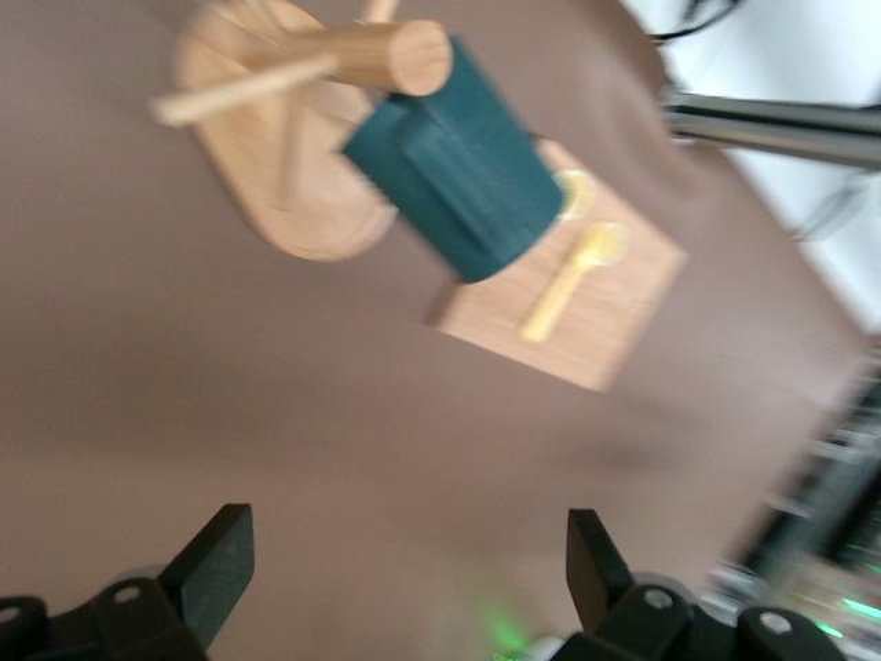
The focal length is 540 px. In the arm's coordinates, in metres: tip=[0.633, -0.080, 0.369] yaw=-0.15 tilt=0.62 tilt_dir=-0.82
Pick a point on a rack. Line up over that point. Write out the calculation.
Rack: pixel (260, 193)
Where the gripper would land: (216, 241)
Offset right in the picture: about 0.043 m
Offset up in the picture: about 0.038 m
Picture right, in the arm's axes = (cos(yaw), sin(yaw)) = (cos(-0.15), sin(-0.15)) = (0.989, -0.149)
Picture up, in the arm's axes = (-sin(yaw), cos(yaw)) = (0.149, 0.989)
Move = offset right * picture right + offset up * picture up = 0.043 * (0.989, -0.149) + 0.038 * (0.149, 0.989) = (0.048, 0.031) m
Target = tip + move = (0.633, -0.080) + (0.048, 0.031) = (0.681, -0.049) m
Length of the move = sqrt(0.048^2 + 0.031^2) = 0.057 m
Lined up already (within 0.02 m)? 0.057 >= 0.02, so no
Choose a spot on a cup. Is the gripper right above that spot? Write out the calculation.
Cup: pixel (461, 179)
Where the gripper would land: (216, 241)
Offset right in the picture: about 0.076 m
Offset up in the picture: about 0.085 m
Picture right, in the arm's axes = (cos(yaw), sin(yaw)) = (cos(-0.15), sin(-0.15)) = (0.989, -0.149)
Picture up, in the arm's axes = (-sin(yaw), cos(yaw)) = (0.149, 0.989)
Move = offset right * picture right + offset up * picture up = 0.076 * (0.989, -0.149) + 0.085 * (0.149, 0.989) = (0.088, 0.073) m
Target = tip + move = (0.633, -0.080) + (0.088, 0.073) = (0.721, -0.007) m
Length of the move = sqrt(0.088^2 + 0.073^2) = 0.114 m
Lined up (within 0.02 m)? 0.114 >= 0.02, so no
